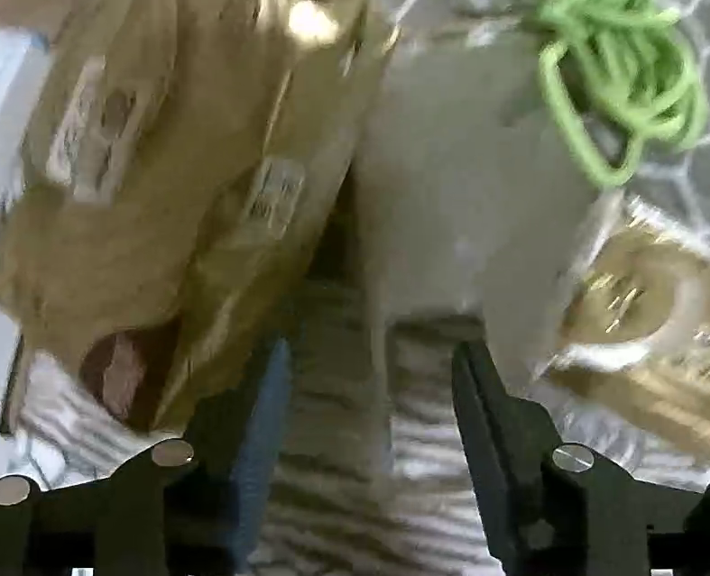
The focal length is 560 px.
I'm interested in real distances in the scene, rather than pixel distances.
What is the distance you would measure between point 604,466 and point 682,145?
0.126 metres

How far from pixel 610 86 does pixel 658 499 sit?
0.132 metres

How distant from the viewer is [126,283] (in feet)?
0.407

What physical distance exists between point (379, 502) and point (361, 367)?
1.66 inches

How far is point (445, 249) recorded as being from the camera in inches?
6.78

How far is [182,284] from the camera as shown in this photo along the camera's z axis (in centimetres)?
12.4

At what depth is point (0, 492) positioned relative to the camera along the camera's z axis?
0.227 feet

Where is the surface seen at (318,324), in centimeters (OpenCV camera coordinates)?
(-1.1, 1.2, 17.6)

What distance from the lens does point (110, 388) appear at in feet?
0.413

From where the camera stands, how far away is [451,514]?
15.1cm

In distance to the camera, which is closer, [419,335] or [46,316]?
[46,316]

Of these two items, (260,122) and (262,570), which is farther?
(262,570)

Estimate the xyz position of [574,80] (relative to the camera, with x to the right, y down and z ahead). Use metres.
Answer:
(0.078, -0.071, 0.174)

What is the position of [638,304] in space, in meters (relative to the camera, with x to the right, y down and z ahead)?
(0.071, 0.006, 0.127)

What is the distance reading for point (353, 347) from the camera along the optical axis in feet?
0.562

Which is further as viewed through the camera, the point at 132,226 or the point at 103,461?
the point at 103,461

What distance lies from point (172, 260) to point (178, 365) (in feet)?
0.082

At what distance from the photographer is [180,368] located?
12.7 cm

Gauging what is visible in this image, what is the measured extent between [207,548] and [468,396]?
0.057m

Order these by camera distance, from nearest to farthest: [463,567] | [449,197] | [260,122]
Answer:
[260,122] → [463,567] → [449,197]

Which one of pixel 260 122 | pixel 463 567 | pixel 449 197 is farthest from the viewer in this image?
pixel 449 197

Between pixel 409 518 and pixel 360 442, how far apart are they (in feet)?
0.091

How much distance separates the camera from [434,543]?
150mm
